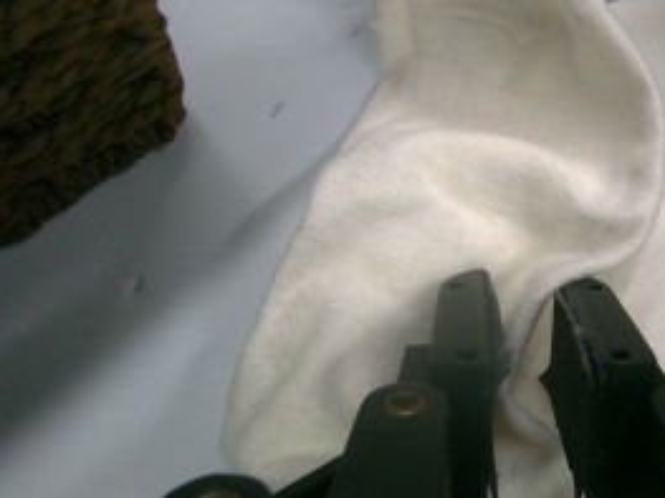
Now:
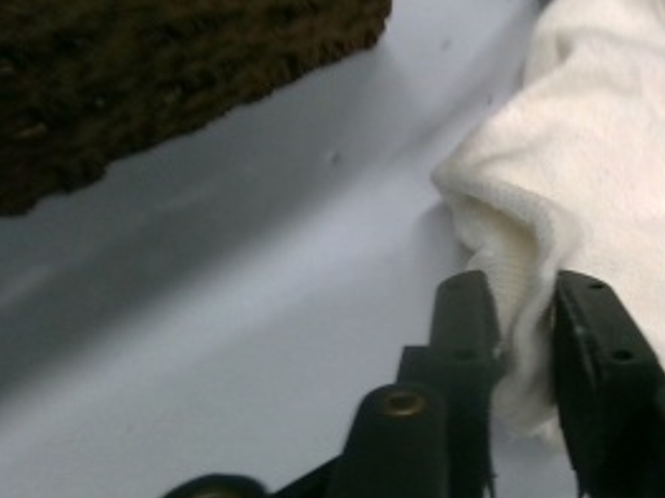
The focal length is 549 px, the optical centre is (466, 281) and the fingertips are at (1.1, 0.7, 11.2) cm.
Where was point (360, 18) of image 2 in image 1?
[137, 112]
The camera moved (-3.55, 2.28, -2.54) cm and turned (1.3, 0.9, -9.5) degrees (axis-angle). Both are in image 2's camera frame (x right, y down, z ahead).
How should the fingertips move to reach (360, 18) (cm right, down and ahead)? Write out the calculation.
In image 1: (137, 112)
Lens distortion: small
Without the rotation = (137, 112) rotated by (-1.3, -0.9, 9.5) degrees = (159, 71)
Parallax in x = 159 − 360 = -201 px
Pixels from centre = 159 − 466 = -307 px
Depth = (focal length × move right − pixels from centre × move ahead) ÷ parallax = (549 × (-3.55) − (-307) × (-2.54)) ÷ (-201) = (-1948.95 − 779.78) ÷ (-201) = -2728.73 ÷ (-201) = 13.6 cm
Right of the camera = (x − centre x) × depth ÷ focal length = (360 − 466) × 13.6 ÷ 549 = -2.6 cm
Down from the camera = (y − centre y) × depth ÷ focal length = (18 − 281) × 13.6 ÷ 549 = -6.5 cm
Offset = (right, down, depth) − fingertips = (-2.6, -6.5, 13.6) − (1.1, 0.7, 11.2) = (-3.7, -7.2, 2.4) cm
Would closing now pinch that exact spot? no
